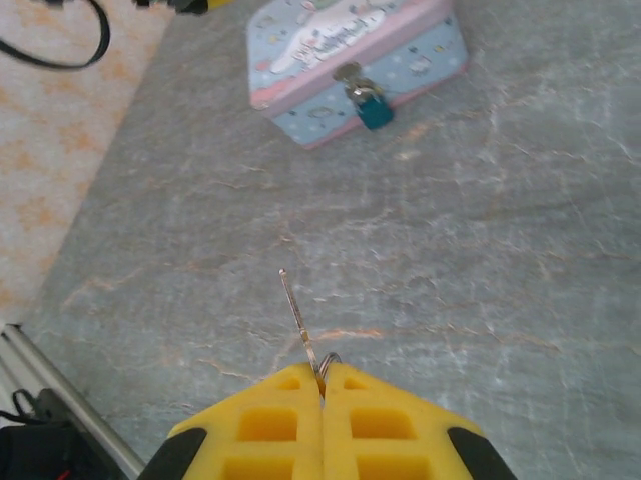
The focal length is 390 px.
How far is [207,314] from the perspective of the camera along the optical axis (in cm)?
38.7

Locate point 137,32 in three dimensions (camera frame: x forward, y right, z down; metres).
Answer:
(0.702, -0.338, -0.370)

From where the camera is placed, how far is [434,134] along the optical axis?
1.037 ft

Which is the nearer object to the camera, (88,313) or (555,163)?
(555,163)

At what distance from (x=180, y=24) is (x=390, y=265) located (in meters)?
0.601

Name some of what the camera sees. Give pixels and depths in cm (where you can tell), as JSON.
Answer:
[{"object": "key", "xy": [297, 314]}, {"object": "cartoon tin", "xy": [341, 50], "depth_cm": 29.7}, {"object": "padlock", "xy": [373, 107], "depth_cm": 32.9}, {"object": "grey marbled counter", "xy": [521, 250], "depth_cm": 25.2}]

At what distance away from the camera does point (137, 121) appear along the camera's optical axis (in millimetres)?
618

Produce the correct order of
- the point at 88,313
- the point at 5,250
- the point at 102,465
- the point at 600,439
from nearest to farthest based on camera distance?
the point at 600,439 → the point at 102,465 → the point at 88,313 → the point at 5,250

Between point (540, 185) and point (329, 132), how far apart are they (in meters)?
0.187

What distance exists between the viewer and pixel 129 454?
38.0cm

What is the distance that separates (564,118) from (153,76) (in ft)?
2.020

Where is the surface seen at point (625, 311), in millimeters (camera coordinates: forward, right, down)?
(213, 165, 41)

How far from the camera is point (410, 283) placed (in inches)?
11.20

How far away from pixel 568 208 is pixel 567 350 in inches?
3.45

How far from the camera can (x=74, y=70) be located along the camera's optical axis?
0.637 m

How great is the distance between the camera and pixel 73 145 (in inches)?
25.82

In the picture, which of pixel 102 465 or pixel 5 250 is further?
pixel 5 250

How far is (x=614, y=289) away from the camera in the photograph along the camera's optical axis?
0.218 metres
